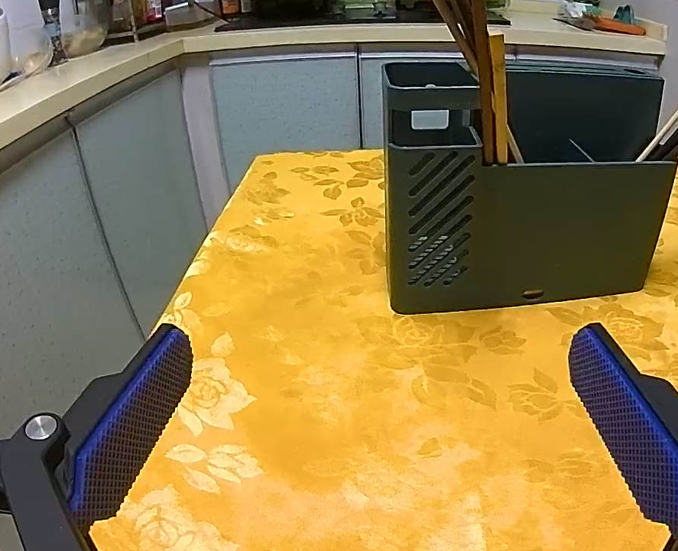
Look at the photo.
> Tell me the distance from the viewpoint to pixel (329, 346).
Along the camera's viewing axis, pixel (329, 346) is 317 mm out.
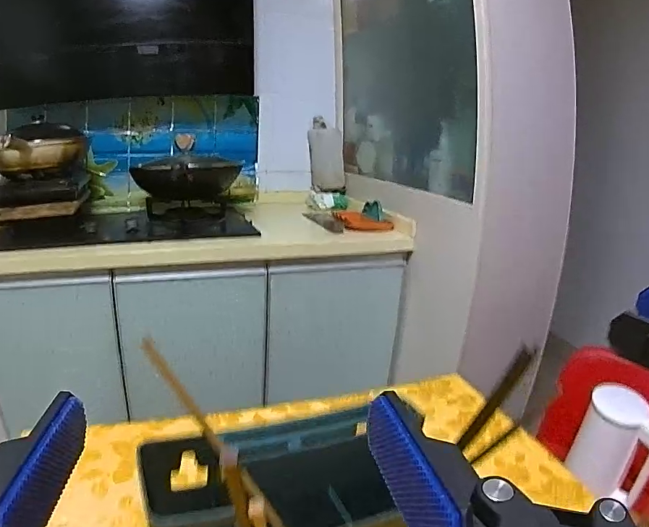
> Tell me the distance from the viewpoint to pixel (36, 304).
Along the camera's viewing axis, pixel (36, 304) is 867 mm out.
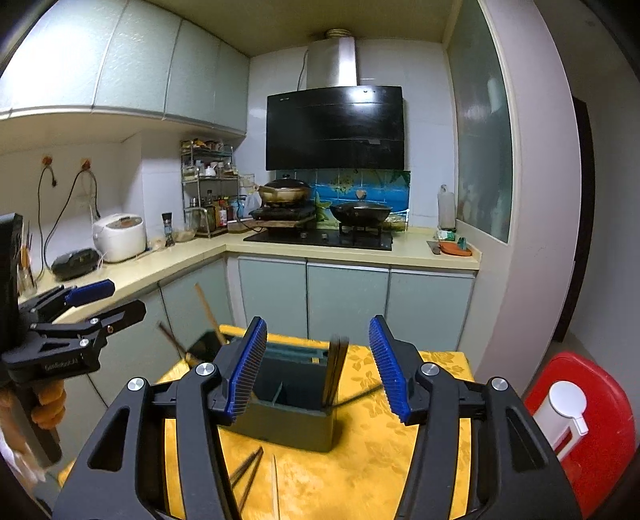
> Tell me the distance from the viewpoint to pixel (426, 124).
Along the camera's viewing axis, pixel (426, 124) is 1224 mm out.
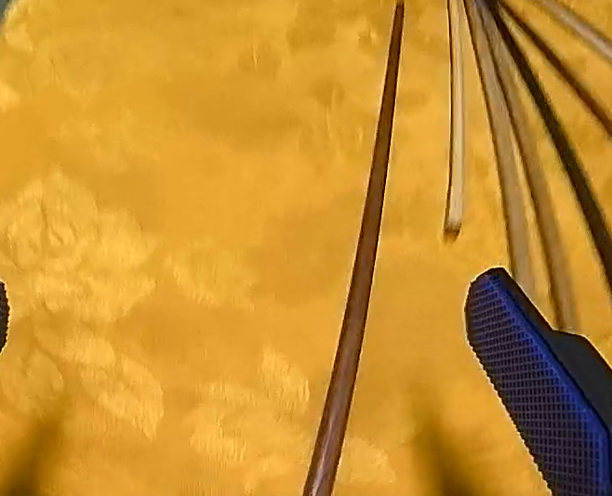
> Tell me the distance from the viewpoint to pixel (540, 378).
Along the camera's viewing axis, pixel (540, 378) is 92 mm out.
